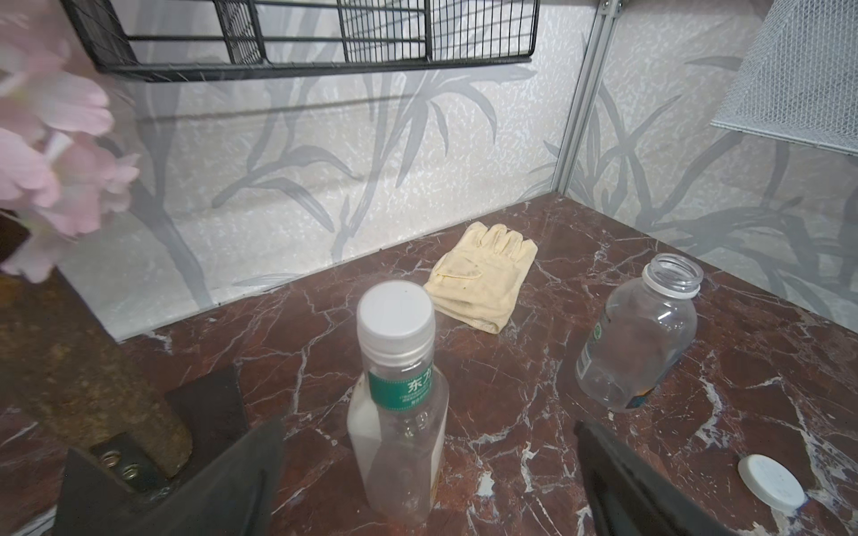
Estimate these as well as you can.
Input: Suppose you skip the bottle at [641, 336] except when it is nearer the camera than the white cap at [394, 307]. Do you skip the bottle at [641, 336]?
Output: yes
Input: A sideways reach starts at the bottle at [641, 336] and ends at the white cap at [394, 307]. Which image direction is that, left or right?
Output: left
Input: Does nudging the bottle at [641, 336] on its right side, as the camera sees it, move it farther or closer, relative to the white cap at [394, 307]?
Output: closer
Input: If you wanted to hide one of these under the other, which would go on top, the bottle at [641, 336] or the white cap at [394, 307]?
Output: the bottle
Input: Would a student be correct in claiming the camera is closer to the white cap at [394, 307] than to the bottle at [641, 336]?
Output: yes
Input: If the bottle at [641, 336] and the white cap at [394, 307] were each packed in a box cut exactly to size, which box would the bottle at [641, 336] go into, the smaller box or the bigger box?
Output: the bigger box
